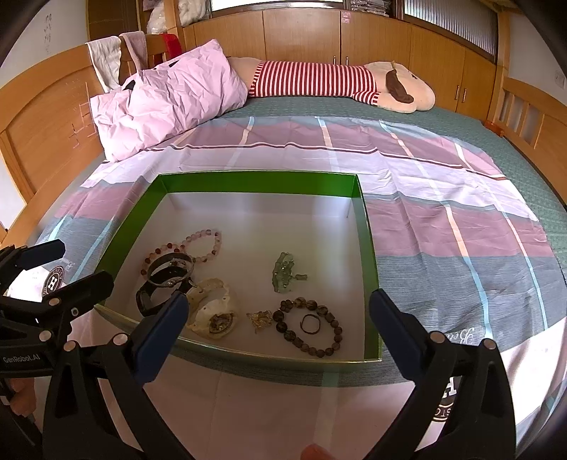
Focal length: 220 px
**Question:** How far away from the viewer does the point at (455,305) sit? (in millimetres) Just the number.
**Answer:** 189

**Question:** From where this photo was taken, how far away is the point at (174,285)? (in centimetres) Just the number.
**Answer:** 22.6

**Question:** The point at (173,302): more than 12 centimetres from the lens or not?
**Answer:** No.

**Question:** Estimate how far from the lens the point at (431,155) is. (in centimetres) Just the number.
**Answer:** 42.9

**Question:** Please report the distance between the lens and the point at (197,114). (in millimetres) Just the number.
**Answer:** 574

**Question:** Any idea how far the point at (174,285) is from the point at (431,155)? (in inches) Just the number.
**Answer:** 23.6

